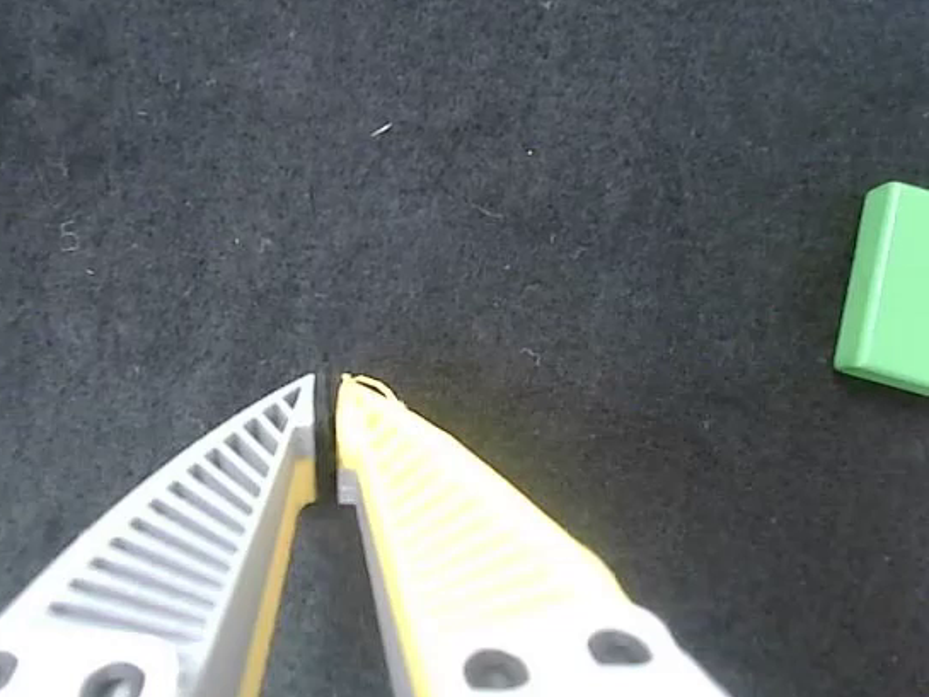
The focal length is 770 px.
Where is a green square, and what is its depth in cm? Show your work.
Location: (887, 288)
Edge pixels: (881, 186), (881, 382)
Apparent size = 382 − 186 = 196 px
Physical size ≈ 3.5 cm
Depth = focal length × physical size ÷ apparent size = 770 × 3.5 ÷ 196 = 13.8 cm
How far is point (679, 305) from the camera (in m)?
0.142
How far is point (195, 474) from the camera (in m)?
0.107
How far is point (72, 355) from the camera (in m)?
0.145
